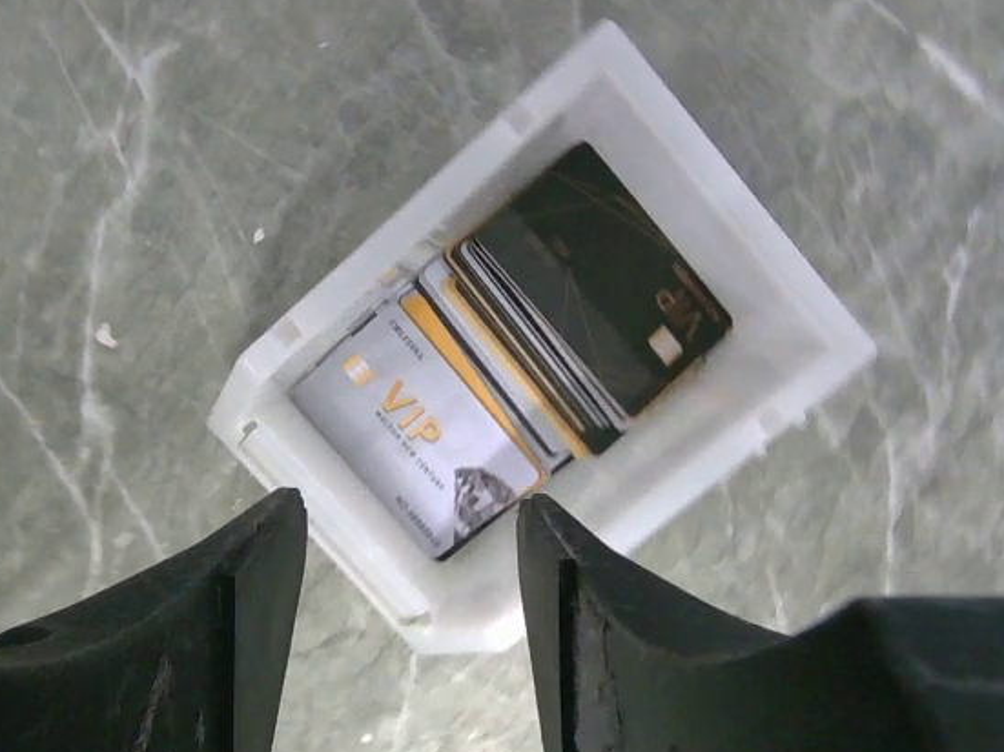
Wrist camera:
Q: I'm curious how long the pale grey credit card @ (x=385, y=399) is.
(A) 4.7 centimetres
(B) 2.5 centimetres
(C) 8.7 centimetres
(D) 16.2 centimetres
A: (C) 8.7 centimetres
Q: The pale grey credit card @ (x=385, y=399) — how wide is it in reality?
(A) 5.4 centimetres
(B) 8.2 centimetres
(C) 12.6 centimetres
(D) 19.3 centimetres
A: (A) 5.4 centimetres
Q: Looking at this photo, what's the depth of the white rectangular plastic tray?
(A) 21.0 centimetres
(B) 14.3 centimetres
A: (A) 21.0 centimetres
